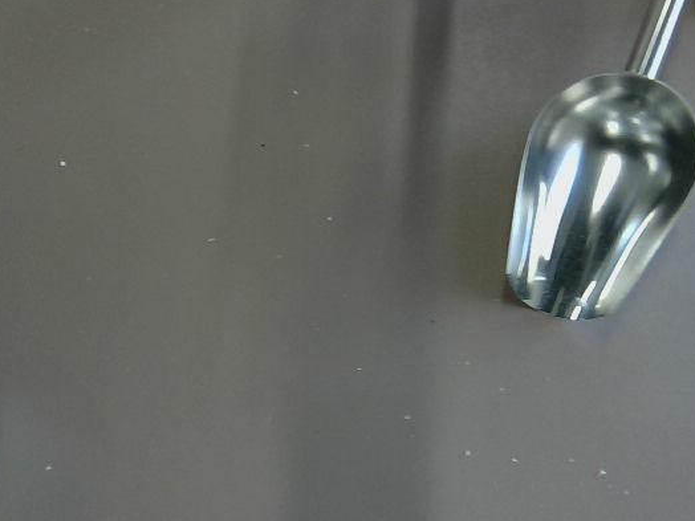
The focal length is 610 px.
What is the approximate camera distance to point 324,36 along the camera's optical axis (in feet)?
1.441

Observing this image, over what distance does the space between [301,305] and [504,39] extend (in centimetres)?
22.8

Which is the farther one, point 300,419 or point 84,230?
point 84,230

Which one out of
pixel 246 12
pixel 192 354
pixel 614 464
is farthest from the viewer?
pixel 246 12

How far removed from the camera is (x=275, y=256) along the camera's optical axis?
1.383 feet

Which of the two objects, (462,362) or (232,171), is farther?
(232,171)

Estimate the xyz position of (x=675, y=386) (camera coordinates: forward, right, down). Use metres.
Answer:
(0.367, 0.201, 0.077)

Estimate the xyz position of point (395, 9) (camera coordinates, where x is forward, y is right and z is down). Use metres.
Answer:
(0.433, 0.034, -0.177)

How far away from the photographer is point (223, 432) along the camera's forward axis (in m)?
0.410

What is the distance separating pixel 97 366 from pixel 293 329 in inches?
5.54

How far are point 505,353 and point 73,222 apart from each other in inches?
12.45

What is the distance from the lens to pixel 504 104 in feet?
1.345

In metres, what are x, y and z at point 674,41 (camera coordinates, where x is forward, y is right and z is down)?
(0.398, 0.217, -0.145)

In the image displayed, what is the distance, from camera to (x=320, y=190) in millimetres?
423

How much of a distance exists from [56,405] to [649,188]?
16.41 inches

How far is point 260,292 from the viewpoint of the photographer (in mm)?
420

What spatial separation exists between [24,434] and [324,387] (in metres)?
0.214

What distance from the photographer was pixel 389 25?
0.432 m

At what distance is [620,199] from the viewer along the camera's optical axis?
37.3 centimetres

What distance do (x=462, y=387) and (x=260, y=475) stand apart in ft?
0.470

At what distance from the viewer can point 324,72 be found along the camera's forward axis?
43.5cm

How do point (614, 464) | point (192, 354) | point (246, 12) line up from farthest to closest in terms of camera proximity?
point (246, 12) > point (192, 354) > point (614, 464)
